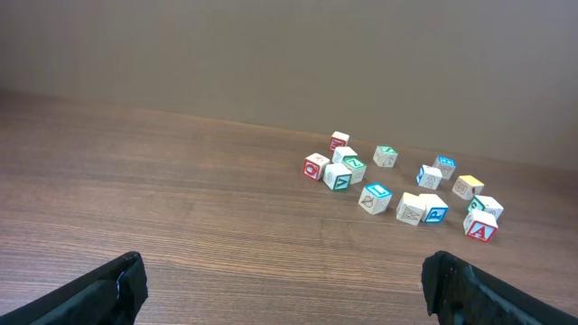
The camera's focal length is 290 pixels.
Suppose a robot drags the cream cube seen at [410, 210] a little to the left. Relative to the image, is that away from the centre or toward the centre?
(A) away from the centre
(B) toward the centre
B
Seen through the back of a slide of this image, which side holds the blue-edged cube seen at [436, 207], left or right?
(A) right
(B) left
B
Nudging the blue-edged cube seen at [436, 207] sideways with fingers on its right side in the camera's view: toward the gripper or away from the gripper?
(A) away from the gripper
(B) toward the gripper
B
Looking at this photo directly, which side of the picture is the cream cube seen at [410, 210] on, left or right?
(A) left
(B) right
B
